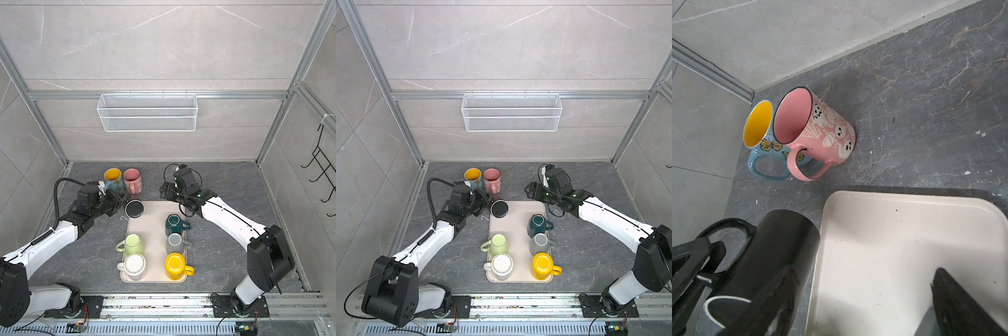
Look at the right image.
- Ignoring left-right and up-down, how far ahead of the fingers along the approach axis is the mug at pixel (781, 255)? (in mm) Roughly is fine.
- 72 mm.
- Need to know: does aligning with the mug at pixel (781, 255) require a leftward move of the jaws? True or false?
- True.
